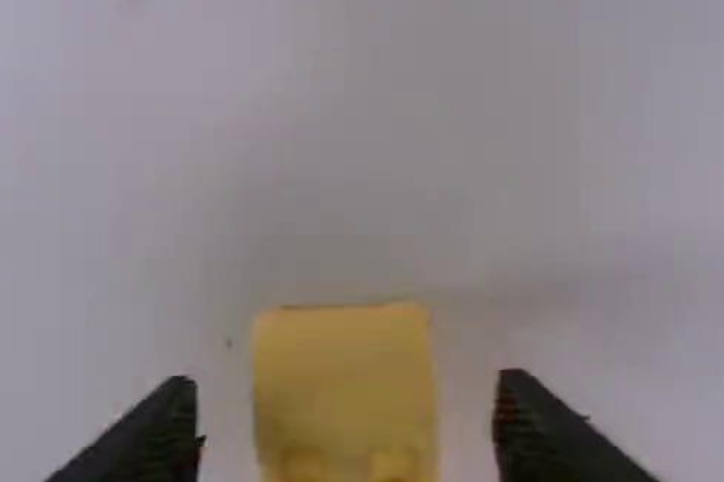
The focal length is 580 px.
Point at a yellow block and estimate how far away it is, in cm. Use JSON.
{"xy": [345, 382], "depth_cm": 8.6}
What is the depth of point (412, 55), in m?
0.10
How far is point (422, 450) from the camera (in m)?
0.08
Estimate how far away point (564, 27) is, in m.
0.09
